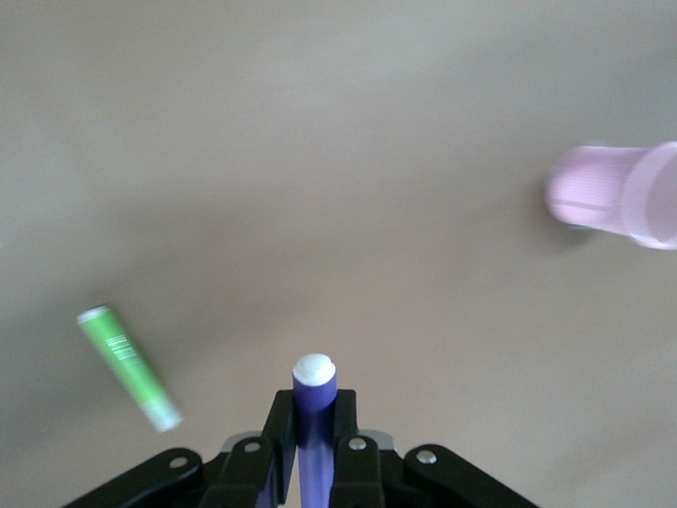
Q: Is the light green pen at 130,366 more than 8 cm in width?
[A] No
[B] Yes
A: A
